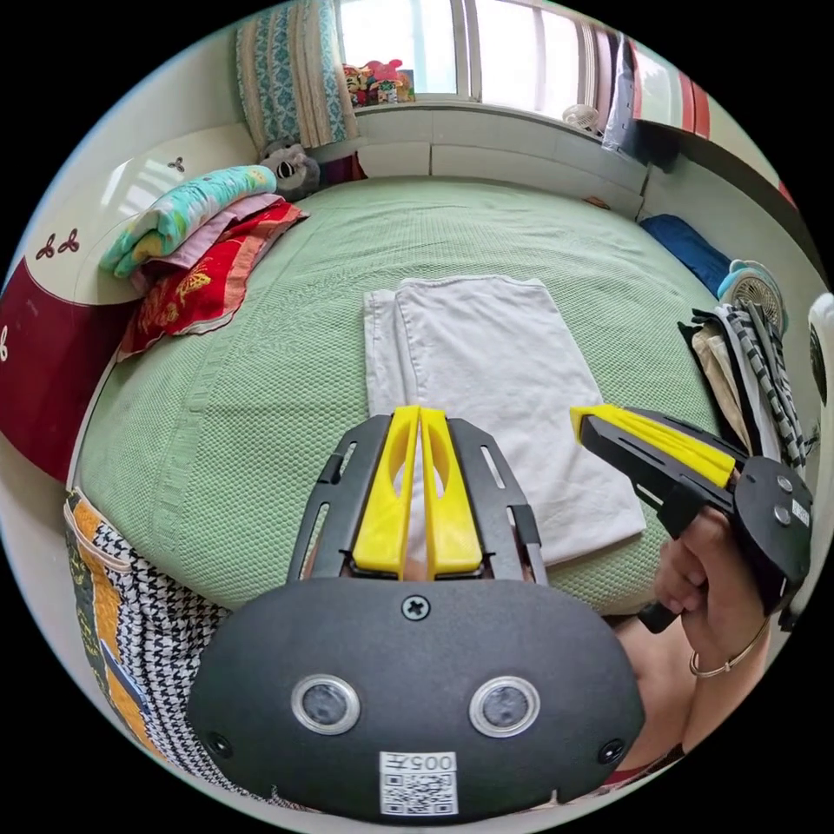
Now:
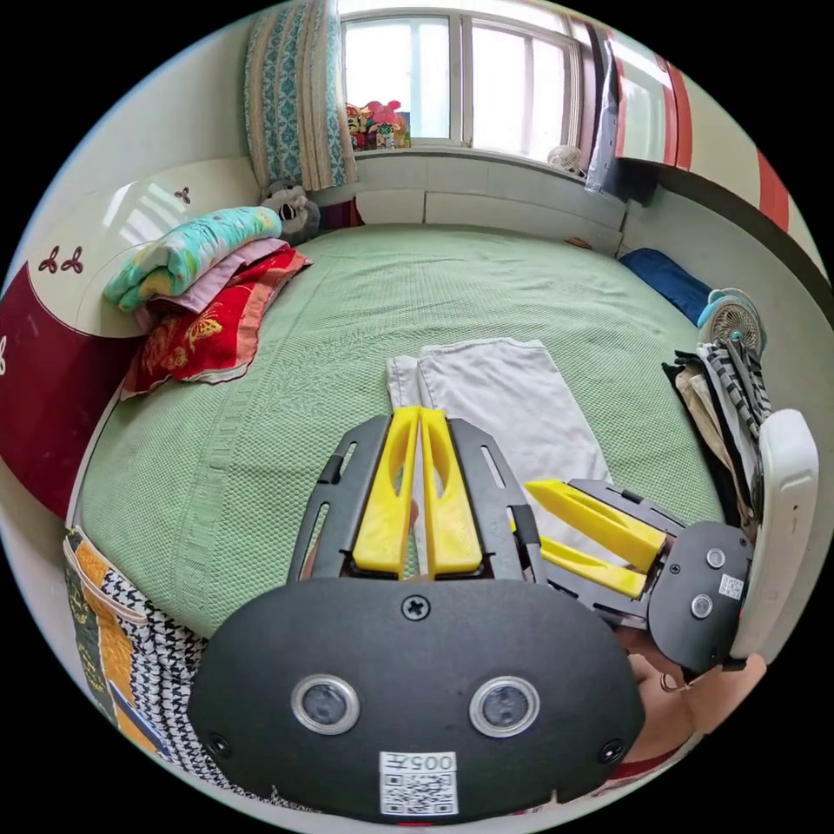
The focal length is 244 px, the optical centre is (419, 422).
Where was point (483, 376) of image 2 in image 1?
[470, 311]
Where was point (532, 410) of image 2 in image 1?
[524, 348]
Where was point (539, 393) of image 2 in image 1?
[534, 332]
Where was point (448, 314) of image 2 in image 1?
[441, 253]
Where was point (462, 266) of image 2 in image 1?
[464, 212]
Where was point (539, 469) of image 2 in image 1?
[526, 412]
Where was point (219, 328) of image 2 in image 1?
[208, 281]
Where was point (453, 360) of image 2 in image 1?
[437, 295]
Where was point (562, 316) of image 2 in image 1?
[569, 262]
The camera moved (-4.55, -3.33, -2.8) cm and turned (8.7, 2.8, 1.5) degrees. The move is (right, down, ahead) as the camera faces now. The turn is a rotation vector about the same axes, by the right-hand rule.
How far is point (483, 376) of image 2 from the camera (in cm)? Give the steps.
In image 1: (470, 311)
Lens distortion: small
Without the rotation = (470, 311) rotated by (-8.7, -2.8, -1.5) degrees = (453, 353)
Shift in x = 453 - 483 = -30 px
Pixels from centre = 453 - 419 = 34 px
Depth = (focal length * move right - pixels from centre * move ahead) / shift = (244 * (-4.55) - 34 * (-2.8)) / (-30) = (-1110.2 - (-95.2)) / (-30) = -1015 / (-30) = 33.8 cm
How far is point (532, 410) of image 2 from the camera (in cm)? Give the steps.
In image 1: (524, 348)
Lens distortion: too large to triangulate
Depth ~ 31.2 cm
